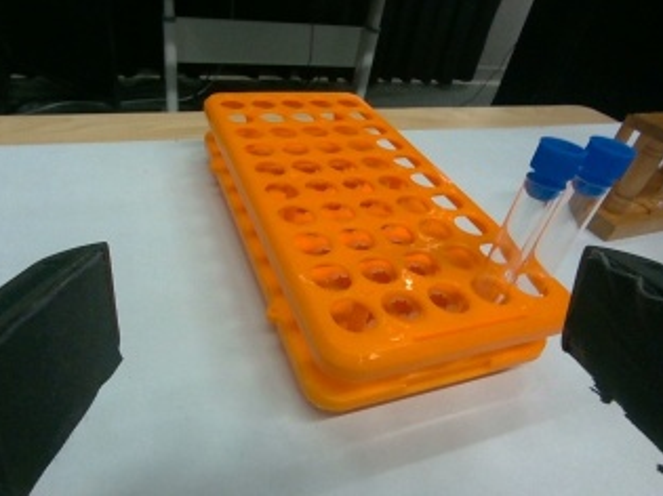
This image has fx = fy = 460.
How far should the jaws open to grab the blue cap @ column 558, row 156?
0.015 meters
